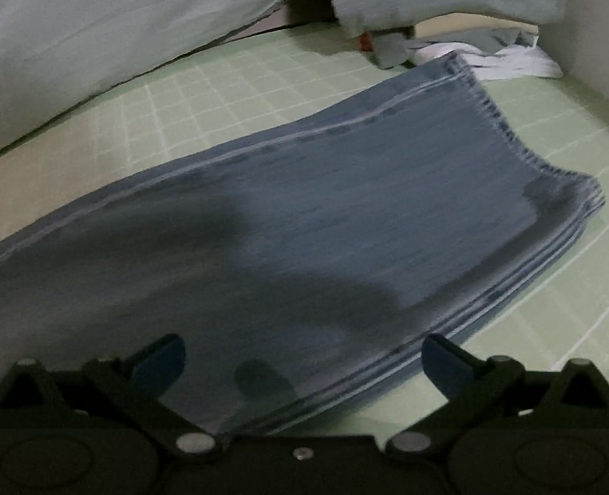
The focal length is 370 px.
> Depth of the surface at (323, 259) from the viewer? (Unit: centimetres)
About 21.4 cm.
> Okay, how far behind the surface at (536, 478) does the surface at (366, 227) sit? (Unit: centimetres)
About 18.8 cm.
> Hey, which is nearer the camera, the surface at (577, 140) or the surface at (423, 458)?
The surface at (423, 458).
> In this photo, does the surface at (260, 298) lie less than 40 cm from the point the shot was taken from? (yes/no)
Yes.
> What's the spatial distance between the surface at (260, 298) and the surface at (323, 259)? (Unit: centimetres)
About 4.3 cm.
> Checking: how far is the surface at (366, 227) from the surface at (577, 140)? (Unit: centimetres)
About 28.6 cm.
